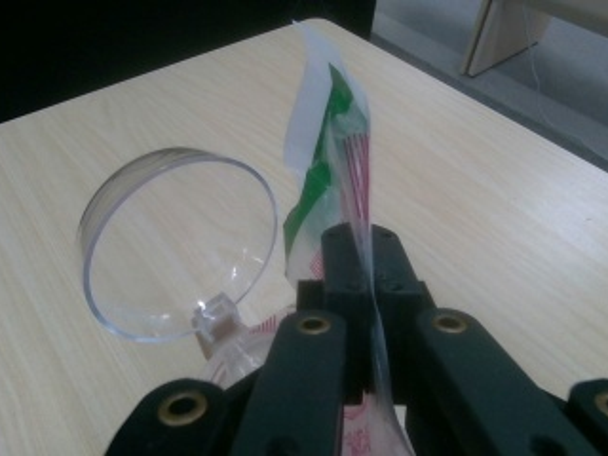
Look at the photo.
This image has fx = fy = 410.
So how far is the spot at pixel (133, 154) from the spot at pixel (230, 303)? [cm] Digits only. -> 27.1
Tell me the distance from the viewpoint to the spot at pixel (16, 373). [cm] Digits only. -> 26.9
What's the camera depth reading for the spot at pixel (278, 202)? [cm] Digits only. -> 36.7
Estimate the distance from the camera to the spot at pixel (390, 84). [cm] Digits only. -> 48.7
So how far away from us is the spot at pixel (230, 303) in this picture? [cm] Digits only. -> 18.5
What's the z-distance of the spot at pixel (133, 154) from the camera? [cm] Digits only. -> 39.9
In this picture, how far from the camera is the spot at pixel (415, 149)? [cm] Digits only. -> 41.5
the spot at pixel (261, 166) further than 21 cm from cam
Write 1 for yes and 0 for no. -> 1
